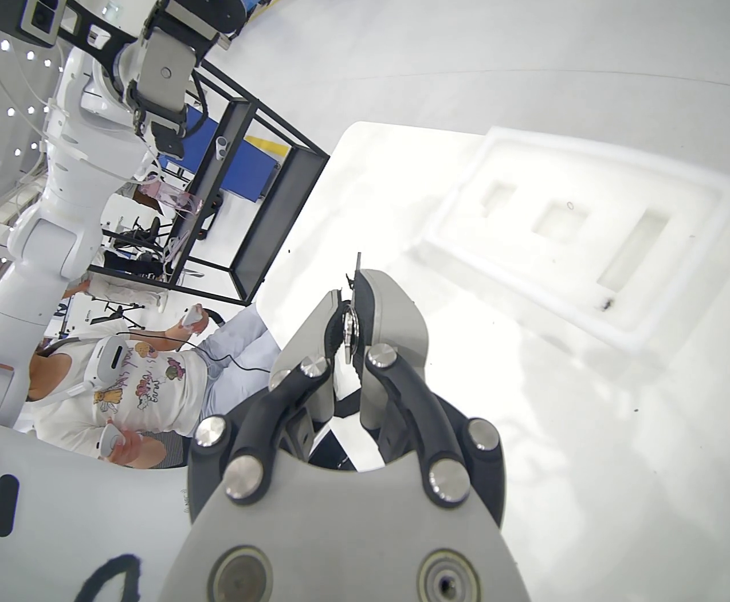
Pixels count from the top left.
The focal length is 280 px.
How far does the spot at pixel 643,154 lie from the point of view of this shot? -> 27.9 cm
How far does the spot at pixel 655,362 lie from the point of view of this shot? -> 27.4 cm
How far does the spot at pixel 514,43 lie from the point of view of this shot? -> 104.5 cm
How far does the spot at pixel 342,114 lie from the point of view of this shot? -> 162.8 cm
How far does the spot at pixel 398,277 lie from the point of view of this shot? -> 51.4 cm
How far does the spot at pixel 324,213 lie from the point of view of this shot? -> 70.1 cm
